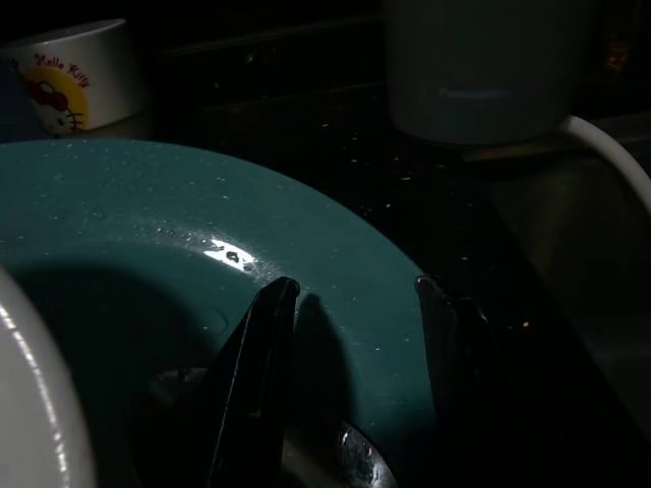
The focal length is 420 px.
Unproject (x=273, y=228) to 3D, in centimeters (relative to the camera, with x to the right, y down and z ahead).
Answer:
(-1.8, -0.4, 13.2)

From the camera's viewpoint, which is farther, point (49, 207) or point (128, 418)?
point (49, 207)

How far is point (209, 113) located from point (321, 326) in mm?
275

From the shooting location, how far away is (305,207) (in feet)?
0.437

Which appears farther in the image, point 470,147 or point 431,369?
point 470,147

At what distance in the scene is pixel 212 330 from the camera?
119mm

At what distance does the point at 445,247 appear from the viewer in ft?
0.607

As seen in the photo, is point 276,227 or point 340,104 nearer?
point 276,227

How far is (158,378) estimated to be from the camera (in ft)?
0.339

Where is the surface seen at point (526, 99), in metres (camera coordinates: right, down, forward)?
(0.107, -0.077, 0.227)

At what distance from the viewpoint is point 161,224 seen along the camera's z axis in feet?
0.437

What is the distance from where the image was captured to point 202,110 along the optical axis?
13.51 inches

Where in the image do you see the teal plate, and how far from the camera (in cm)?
(336,296), 11.9 cm

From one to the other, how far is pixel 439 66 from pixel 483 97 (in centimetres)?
2.9

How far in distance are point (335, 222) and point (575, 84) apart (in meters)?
0.199

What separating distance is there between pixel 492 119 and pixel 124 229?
0.195m

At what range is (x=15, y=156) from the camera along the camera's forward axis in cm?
12.9

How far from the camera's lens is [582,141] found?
0.870 ft
